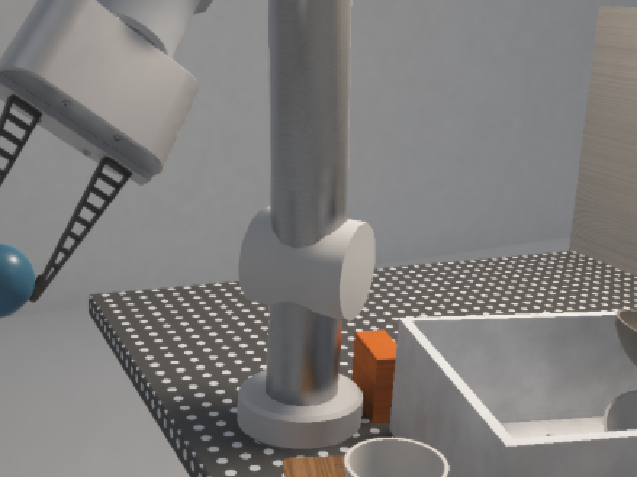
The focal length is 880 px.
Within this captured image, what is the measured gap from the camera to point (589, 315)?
909 millimetres

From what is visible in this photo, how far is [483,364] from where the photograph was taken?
0.90 metres

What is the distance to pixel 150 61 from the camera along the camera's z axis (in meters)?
0.53

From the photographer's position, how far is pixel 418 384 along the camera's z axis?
2.675ft

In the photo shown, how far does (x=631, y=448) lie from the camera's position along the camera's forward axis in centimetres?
65.4

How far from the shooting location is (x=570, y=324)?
0.91m

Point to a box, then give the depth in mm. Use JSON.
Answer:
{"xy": [375, 373], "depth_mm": 903}

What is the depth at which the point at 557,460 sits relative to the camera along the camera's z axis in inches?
25.26

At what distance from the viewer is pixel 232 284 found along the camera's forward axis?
1.32 metres
